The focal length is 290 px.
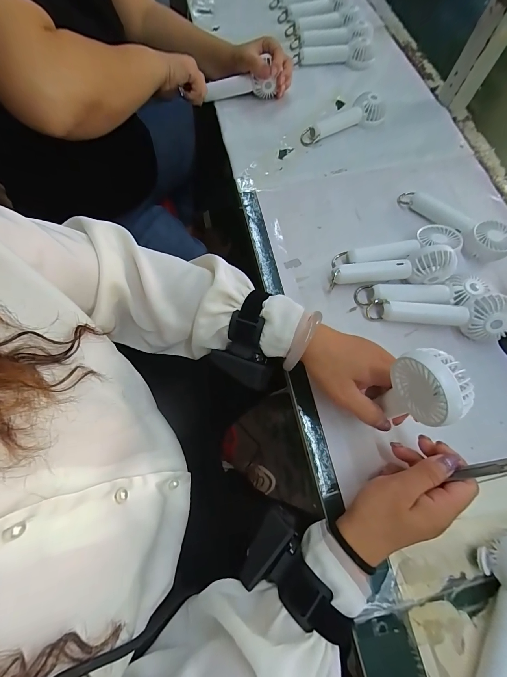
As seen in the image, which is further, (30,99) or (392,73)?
(392,73)

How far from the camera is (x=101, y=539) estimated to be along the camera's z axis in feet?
0.653

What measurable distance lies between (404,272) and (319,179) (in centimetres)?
21.3

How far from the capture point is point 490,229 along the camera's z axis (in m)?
0.404

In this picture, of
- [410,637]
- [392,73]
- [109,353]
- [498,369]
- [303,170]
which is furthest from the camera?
[392,73]

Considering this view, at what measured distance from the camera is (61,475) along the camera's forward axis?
190 mm

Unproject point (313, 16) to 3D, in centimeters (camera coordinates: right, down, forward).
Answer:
(12.7, -67.8, 61.9)

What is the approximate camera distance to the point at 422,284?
15.01 inches

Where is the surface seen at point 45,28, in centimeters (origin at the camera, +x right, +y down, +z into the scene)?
(-19.5, -28.9, 27.4)

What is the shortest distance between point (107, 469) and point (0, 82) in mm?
377

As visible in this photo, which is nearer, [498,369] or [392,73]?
[498,369]

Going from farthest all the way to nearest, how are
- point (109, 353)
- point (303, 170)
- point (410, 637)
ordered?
point (303, 170), point (410, 637), point (109, 353)

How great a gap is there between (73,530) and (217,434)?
14.44 inches

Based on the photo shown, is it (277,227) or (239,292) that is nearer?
(239,292)

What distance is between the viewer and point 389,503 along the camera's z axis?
24.6 cm

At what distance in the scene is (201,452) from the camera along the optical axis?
0.547 meters

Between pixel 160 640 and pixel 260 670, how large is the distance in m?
0.140

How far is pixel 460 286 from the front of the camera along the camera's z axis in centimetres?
37.1

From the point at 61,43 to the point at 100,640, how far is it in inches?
19.16

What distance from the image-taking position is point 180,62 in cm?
41.8

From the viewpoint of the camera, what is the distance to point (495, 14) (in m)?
0.429

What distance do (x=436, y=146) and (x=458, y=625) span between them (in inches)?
25.56

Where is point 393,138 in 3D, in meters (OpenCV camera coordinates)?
(0.243, -0.347, 0.510)
